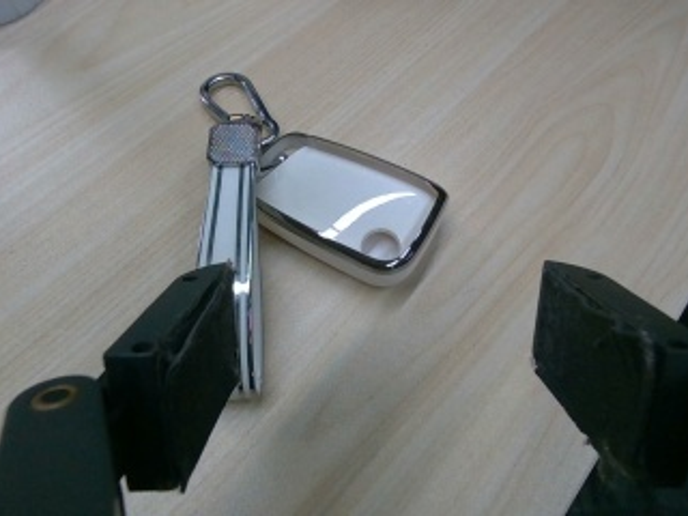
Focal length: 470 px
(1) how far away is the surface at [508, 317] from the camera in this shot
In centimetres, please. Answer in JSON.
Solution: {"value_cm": 15.2}
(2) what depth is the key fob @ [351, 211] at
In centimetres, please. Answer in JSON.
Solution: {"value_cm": 15.4}
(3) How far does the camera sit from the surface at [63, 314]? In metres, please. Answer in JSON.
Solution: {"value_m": 0.151}
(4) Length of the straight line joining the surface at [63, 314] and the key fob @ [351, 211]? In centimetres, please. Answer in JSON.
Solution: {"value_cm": 9.9}
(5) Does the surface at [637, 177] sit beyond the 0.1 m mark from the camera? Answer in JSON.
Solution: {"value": true}
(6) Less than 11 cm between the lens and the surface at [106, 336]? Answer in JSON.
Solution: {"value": false}
